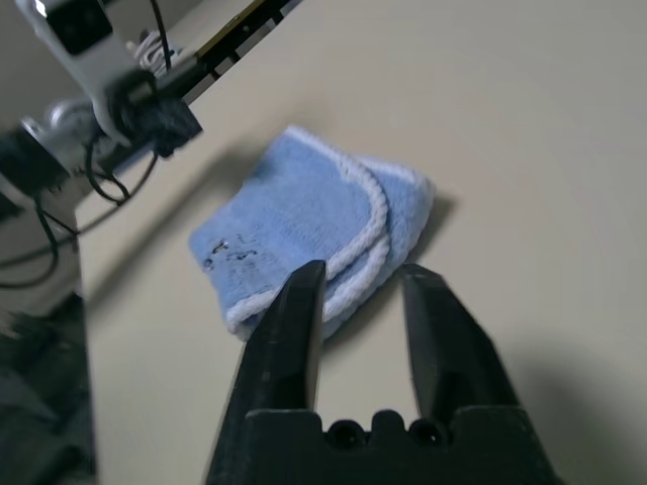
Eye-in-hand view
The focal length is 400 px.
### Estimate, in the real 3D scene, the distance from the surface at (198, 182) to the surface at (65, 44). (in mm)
They're about 171 mm apart.

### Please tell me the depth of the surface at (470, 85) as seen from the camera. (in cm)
Depth: 29.1 cm.

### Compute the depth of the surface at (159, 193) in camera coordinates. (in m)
The depth is 0.465 m.

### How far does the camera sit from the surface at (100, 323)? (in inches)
Its depth is about 13.8 in.

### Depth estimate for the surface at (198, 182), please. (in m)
Depth: 0.428 m.

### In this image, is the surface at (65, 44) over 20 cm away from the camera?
yes

